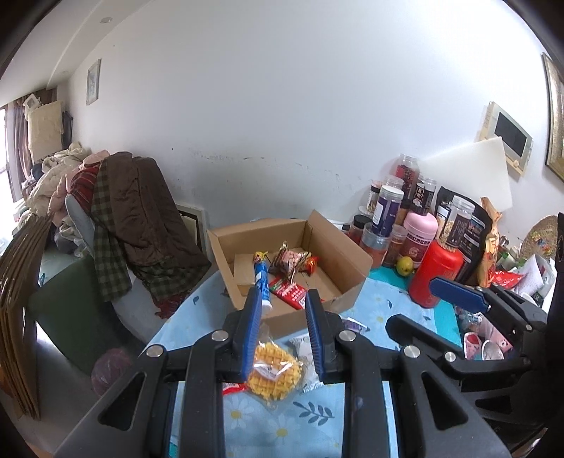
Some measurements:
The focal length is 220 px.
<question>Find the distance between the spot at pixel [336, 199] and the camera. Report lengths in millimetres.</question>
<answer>approximately 713 mm</answer>
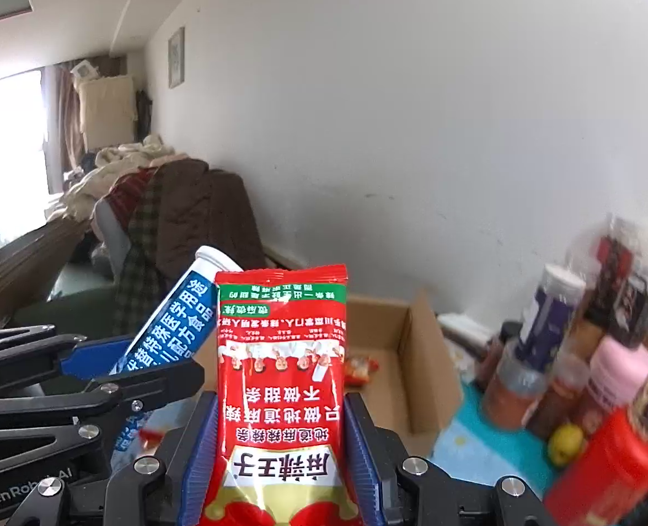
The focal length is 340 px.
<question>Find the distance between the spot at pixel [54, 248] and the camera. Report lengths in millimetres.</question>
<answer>approximately 832 mm</answer>
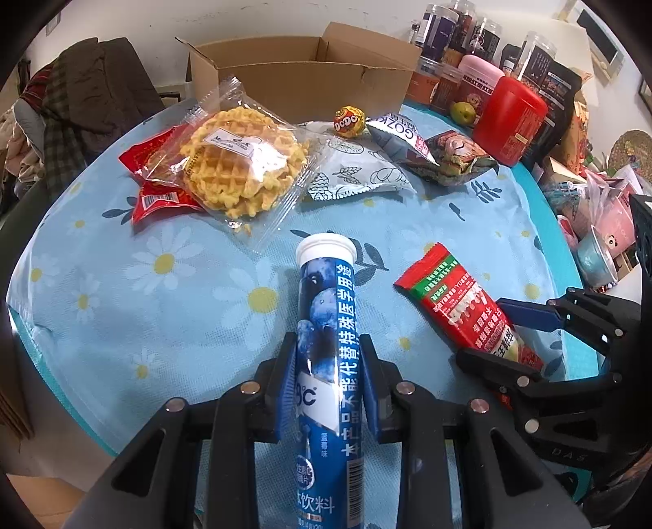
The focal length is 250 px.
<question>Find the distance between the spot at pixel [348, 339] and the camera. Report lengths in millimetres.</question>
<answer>approximately 101 mm</answer>
